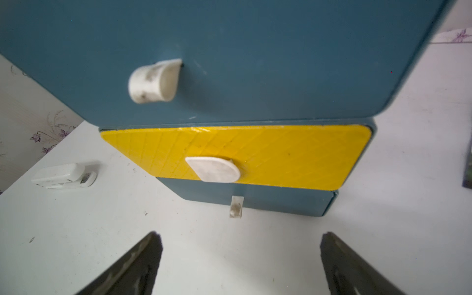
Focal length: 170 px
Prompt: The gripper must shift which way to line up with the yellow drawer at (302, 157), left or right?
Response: From what I can see, right.

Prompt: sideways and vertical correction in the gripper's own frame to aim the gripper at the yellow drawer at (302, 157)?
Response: Move 4.0 cm right and 3.6 cm up.

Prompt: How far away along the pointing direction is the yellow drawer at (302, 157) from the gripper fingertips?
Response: Around 2.7 cm forward.

